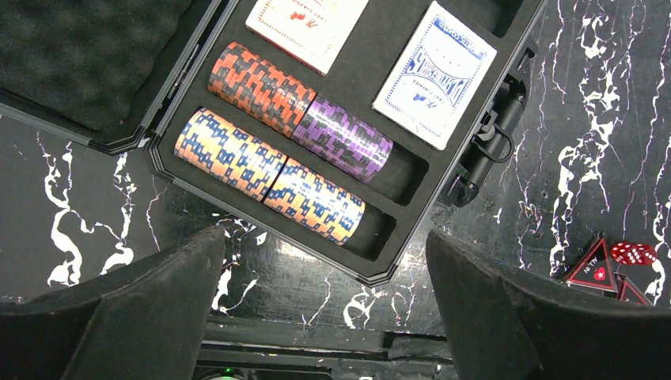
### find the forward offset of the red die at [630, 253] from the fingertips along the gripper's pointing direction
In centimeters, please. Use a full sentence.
Moving straight along its axis, the tool tip reaches the level of the red die at [630, 253] after 10.0 cm.

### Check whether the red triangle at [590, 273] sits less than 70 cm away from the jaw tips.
yes

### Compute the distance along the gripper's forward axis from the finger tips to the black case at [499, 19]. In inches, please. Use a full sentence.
The approach-axis offset between the TCP and the black case at [499, 19] is 8.5 in.

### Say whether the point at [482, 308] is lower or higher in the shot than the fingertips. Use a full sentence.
In the shot, the point at [482, 308] appears lower than the fingertips.

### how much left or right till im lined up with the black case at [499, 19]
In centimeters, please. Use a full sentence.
Taken left-right from the claw, the black case at [499, 19] is located 14.7 cm to the right.

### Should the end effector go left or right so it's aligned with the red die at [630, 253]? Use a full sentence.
For alignment with the red die at [630, 253], the direction of travel is right.

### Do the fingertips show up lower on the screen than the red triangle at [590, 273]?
No.

